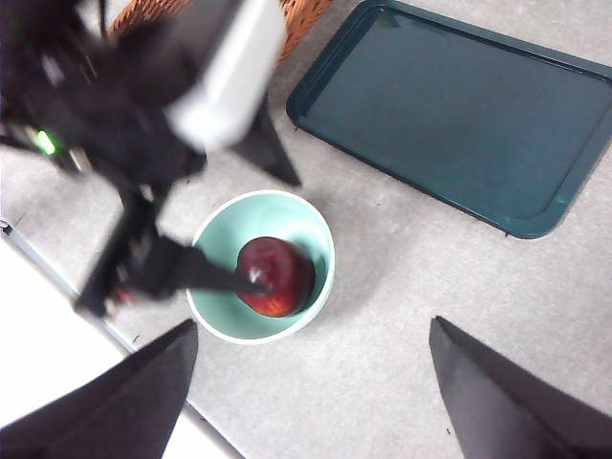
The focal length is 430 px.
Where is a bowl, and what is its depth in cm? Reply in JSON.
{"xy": [225, 330], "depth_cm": 30.3}
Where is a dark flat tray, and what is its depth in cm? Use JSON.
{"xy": [459, 106], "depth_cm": 38.0}
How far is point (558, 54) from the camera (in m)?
0.366
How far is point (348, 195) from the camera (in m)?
0.384
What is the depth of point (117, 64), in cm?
17.5
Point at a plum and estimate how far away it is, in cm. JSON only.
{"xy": [278, 277], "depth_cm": 31.2}
